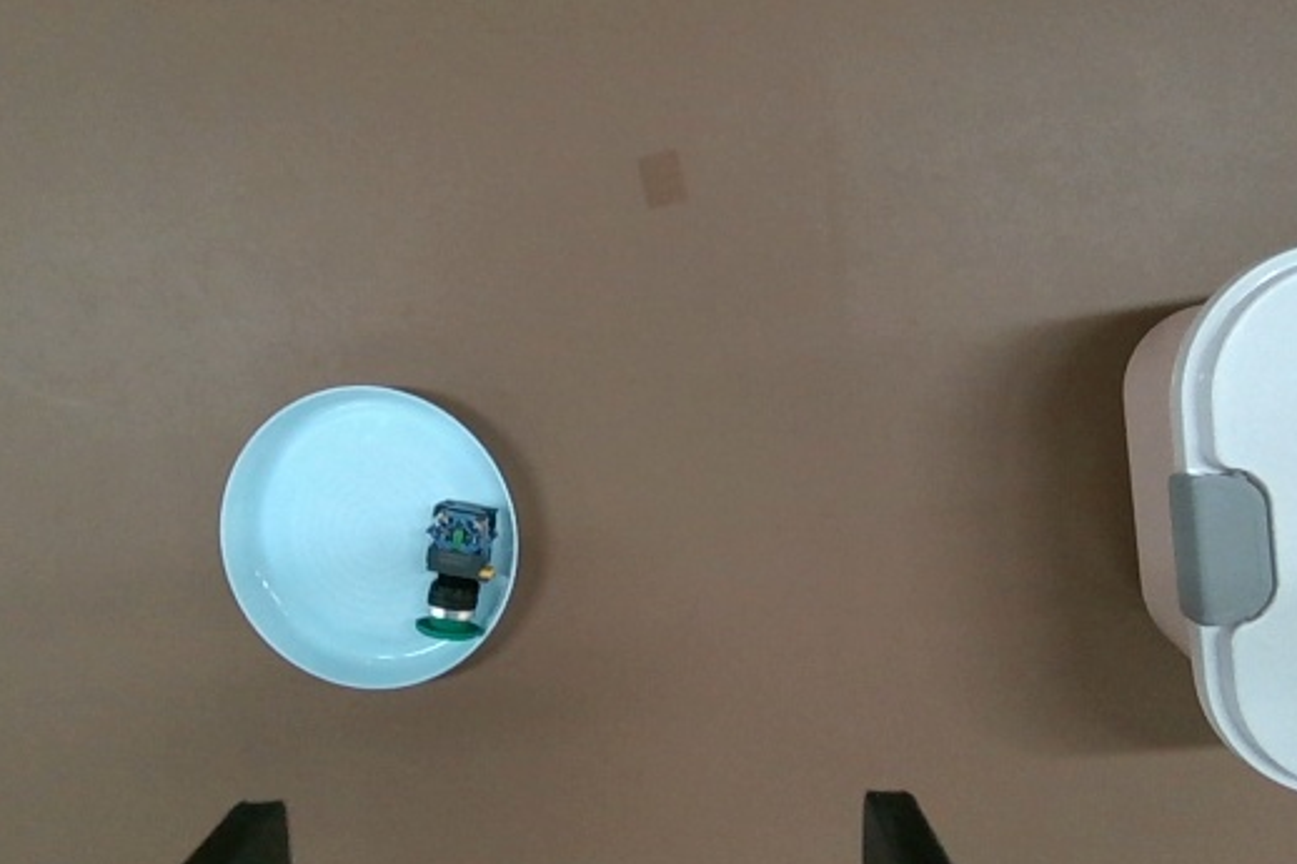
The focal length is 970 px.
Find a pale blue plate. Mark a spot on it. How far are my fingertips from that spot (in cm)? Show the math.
Where the fingertips would meet: at (583, 813), depth ≈ 16.4 cm
Pale blue plate: at (331, 492), depth ≈ 59.1 cm
Forward = object depth − fingertip depth = 59.1 − 16.4 = 42.7 cm
Right of the fingertips ≈ -18.0 cm
Down from the fingertips ≈ -3.5 cm
Straight-line distance = √(forward² + right² + down²) = √(42.7² + (-18.0)² + (-3.5)²) = 46.5 cm
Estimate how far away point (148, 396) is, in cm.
60.2
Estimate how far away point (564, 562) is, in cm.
58.6
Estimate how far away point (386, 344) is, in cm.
58.4
